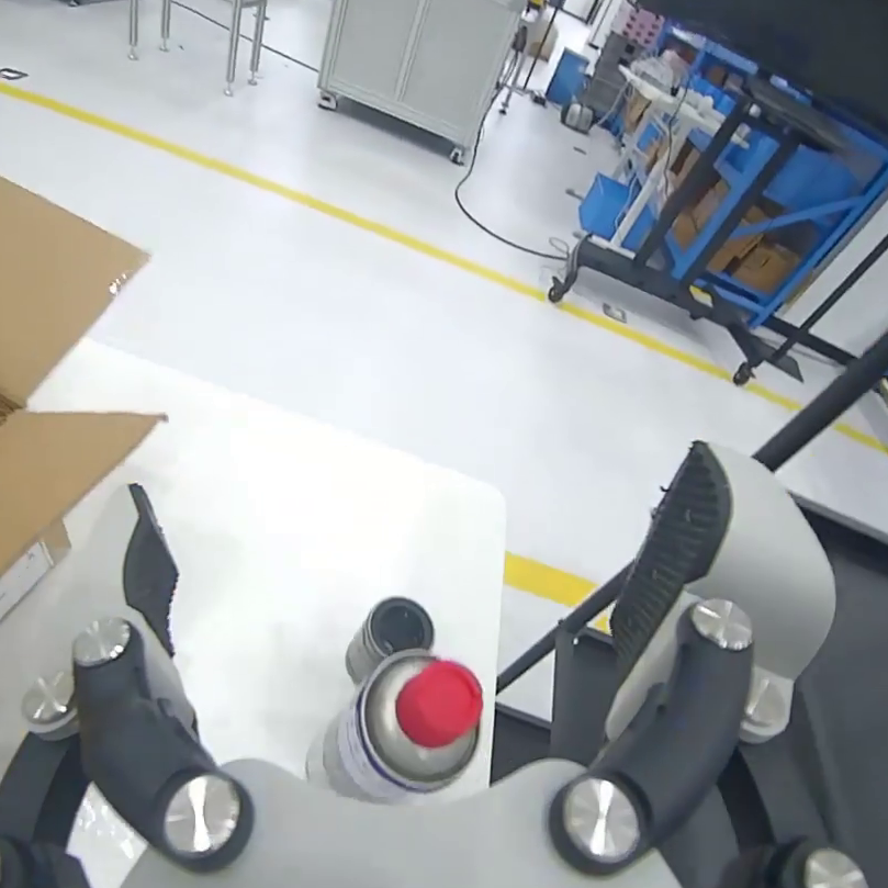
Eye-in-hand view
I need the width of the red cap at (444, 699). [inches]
1.6 inches.
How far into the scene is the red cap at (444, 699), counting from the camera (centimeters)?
24.1 centimeters.
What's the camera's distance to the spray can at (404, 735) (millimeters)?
245 millimeters.
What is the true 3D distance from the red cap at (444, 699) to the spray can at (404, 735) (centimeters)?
2.7 centimeters.
